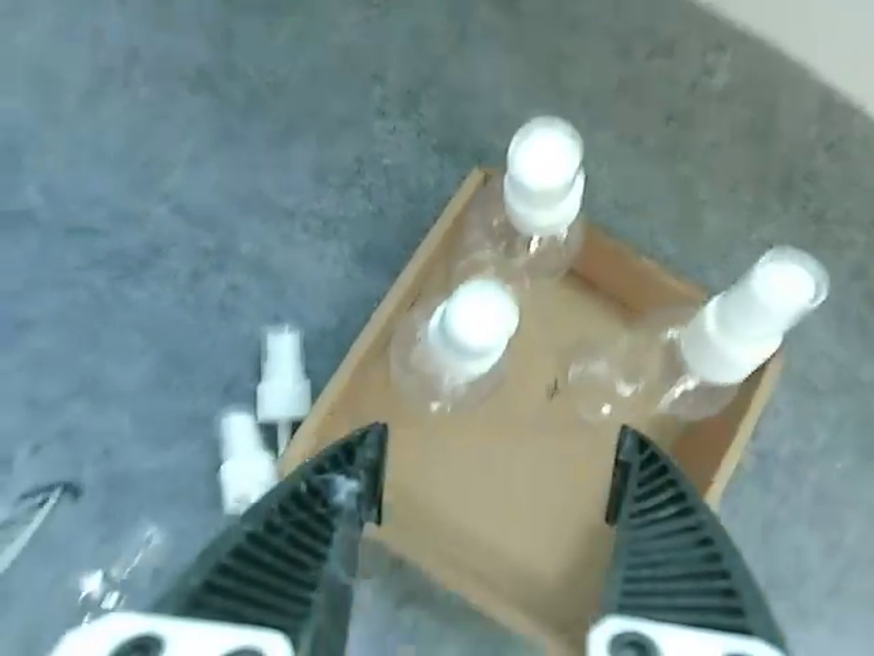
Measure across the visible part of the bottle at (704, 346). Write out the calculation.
True size ≈ 3.2 cm
Endpoints: (684, 309), (731, 397)
Apparent size = √((731 - 684)² + (397 - 309)²) = 100 px
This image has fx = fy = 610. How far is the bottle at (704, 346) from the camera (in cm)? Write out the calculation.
Depth = focal length · true size / apparent size = 610 · 3.2 / 100 = 19.5 cm
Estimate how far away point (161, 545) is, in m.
0.258
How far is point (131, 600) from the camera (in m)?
0.253
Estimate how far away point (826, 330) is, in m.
0.308
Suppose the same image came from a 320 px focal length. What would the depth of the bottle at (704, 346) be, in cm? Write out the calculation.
Depth = focal length · true size / apparent size = 320 · 3.2 / 100 = 10.2 cm
